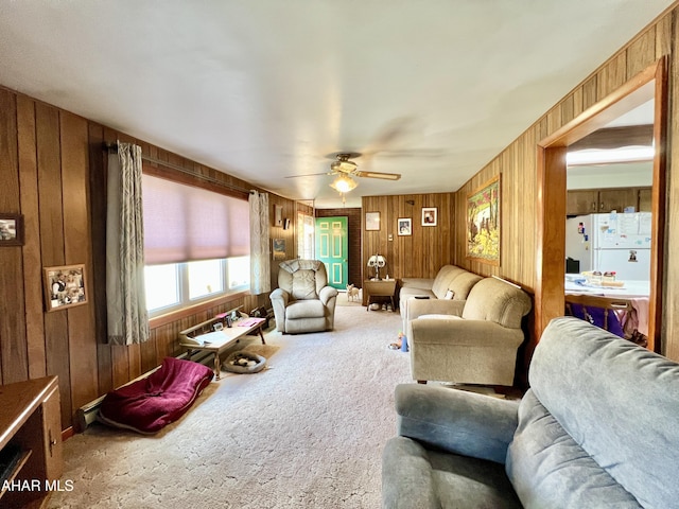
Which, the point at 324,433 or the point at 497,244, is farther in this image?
the point at 497,244

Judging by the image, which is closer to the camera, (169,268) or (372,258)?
(169,268)

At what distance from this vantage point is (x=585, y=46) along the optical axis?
1.40 meters

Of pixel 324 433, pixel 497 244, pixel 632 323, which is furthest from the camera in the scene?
pixel 497 244

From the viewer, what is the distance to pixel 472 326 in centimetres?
242

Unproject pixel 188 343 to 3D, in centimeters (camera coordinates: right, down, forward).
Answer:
(-153, 90, 290)

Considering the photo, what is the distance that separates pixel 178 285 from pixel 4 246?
1545mm

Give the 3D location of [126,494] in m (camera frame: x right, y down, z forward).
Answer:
(-1.13, 1.27, 1.52)

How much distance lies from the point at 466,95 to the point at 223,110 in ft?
5.43

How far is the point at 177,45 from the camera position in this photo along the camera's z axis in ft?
4.40

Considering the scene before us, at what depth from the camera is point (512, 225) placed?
9.36 ft

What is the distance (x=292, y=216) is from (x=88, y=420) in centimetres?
463

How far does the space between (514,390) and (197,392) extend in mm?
2766

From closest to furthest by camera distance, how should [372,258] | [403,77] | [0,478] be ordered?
1. [0,478]
2. [403,77]
3. [372,258]

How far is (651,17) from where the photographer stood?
4.06 feet

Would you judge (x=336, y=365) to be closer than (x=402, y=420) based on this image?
No

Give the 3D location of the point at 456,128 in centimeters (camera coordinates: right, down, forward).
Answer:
(99, -106, 243)

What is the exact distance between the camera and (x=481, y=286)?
2998 mm

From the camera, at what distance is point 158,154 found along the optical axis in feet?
9.07

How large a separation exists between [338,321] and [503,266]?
104 inches

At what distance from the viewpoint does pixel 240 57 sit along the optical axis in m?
1.45

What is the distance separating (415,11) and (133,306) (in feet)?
8.76

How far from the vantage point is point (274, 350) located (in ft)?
11.7
